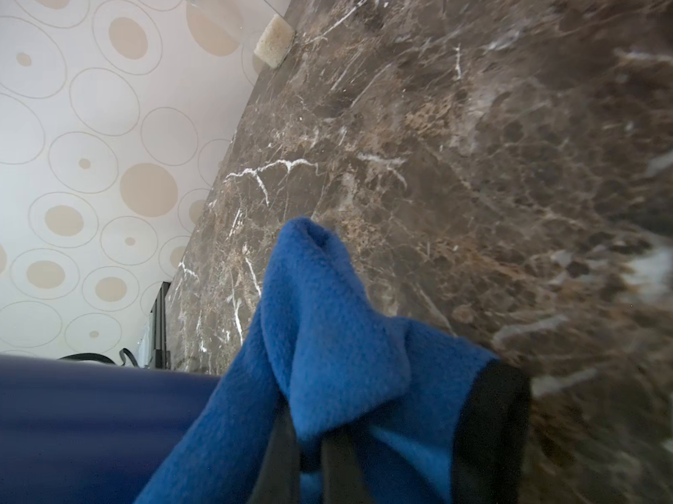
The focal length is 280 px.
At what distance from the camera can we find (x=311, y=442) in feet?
0.236

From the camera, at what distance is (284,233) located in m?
0.089

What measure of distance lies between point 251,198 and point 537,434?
1.089 feet

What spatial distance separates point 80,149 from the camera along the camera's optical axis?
475 millimetres

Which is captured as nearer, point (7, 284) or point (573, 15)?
point (573, 15)

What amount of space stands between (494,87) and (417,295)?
0.336ft

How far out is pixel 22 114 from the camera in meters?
0.422

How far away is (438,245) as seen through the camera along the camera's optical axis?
0.464 ft

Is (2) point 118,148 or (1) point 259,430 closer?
(1) point 259,430

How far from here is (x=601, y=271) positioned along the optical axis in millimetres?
97

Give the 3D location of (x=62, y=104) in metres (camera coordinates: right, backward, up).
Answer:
(-0.474, -0.444, 0.238)

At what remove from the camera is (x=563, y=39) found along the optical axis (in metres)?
0.128

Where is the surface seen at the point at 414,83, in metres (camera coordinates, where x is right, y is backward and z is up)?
(0.050, -0.190, 0.103)

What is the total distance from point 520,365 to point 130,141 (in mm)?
660

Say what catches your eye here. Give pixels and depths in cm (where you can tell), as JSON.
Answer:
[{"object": "thermos", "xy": [39, 414]}, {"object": "blue cloth", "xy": [323, 327], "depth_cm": 7.2}]

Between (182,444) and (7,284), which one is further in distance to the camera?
(7,284)

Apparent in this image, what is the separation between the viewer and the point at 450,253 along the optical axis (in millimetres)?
136

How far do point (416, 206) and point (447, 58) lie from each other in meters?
0.090
